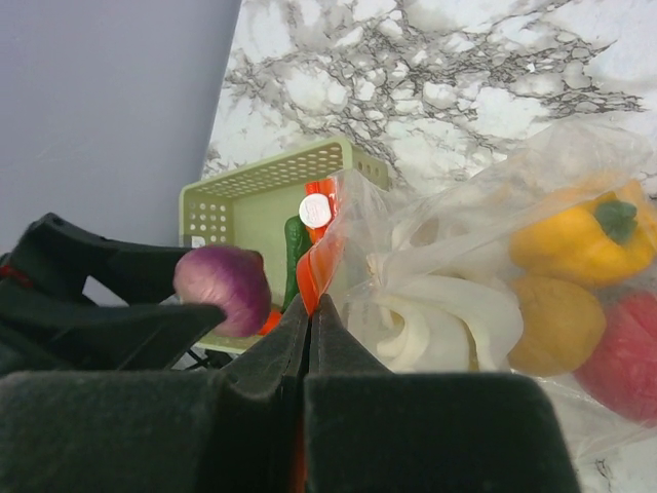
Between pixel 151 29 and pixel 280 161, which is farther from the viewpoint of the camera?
pixel 151 29

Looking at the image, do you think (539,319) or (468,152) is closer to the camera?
(539,319)

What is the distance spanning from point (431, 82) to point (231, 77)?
35.0 cm

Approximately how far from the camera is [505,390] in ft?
0.107

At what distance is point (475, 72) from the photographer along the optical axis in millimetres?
364

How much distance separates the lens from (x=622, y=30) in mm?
292

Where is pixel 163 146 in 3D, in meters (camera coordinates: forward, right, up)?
(0.656, -0.274, 0.167)

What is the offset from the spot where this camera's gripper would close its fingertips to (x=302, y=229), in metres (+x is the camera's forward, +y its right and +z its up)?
(0.316, -0.027, 0.042)

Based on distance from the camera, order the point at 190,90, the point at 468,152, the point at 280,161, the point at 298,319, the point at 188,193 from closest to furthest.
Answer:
the point at 298,319, the point at 468,152, the point at 280,161, the point at 188,193, the point at 190,90

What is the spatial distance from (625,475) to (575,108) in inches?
10.73

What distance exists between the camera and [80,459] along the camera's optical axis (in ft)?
0.097

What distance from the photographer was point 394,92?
420mm

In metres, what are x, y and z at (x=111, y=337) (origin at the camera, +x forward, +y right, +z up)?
(0.235, -0.129, -0.052)

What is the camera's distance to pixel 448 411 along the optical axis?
3.2 centimetres

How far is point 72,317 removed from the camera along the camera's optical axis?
8.76 inches

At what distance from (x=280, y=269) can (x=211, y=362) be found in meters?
0.204

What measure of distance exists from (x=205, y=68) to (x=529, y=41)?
507 millimetres

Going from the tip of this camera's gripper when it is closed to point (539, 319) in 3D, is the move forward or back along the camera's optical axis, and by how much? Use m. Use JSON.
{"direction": "forward", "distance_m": 0.101}

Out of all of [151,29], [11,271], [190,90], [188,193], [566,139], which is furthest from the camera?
[190,90]

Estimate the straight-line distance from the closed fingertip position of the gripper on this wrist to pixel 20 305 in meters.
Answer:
0.171

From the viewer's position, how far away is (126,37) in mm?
566

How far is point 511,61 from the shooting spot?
343 mm

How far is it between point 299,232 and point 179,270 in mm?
204

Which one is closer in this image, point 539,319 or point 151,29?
point 539,319

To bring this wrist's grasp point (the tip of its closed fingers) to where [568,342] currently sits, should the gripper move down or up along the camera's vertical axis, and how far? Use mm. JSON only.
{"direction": "down", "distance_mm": 38}

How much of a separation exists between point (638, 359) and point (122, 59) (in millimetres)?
677

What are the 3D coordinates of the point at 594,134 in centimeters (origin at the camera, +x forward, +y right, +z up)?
(29.9, 19.8, 8.6)
